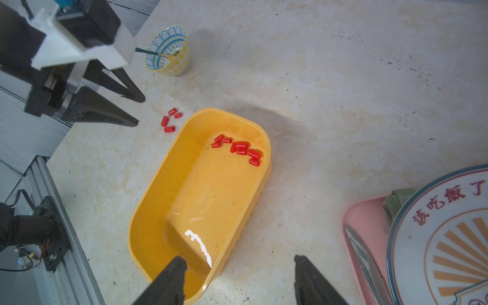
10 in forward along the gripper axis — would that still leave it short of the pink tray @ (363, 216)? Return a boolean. False
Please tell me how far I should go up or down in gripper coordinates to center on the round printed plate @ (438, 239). 2.2 in down
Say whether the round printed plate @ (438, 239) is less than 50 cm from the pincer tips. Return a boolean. True
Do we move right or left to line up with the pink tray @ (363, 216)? right
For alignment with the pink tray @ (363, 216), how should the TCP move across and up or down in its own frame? 6.0 in right, then 2.5 in down
